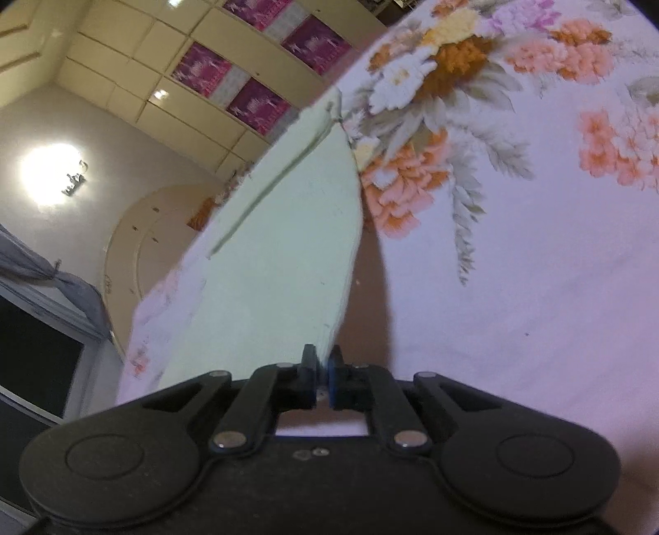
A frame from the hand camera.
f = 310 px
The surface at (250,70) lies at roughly 2.14 metres from the camera.
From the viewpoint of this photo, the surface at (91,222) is 1.54 metres away.
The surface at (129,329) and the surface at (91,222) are 0.82 metres apart.
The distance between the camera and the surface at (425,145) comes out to 0.24 metres.
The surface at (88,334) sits 1.27 metres from the camera.
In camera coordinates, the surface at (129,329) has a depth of 1.37 metres.
